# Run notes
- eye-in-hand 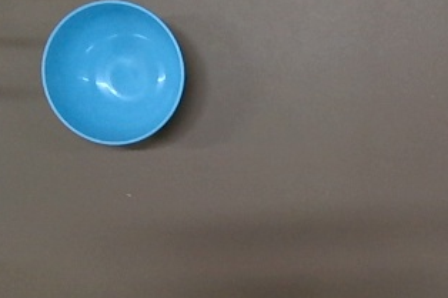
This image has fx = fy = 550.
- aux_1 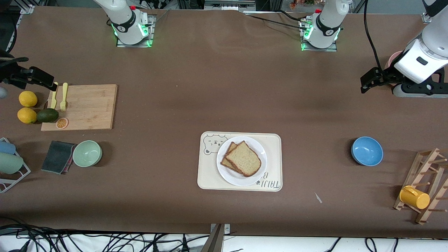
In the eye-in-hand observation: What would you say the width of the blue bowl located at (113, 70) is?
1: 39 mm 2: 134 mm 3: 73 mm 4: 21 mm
2
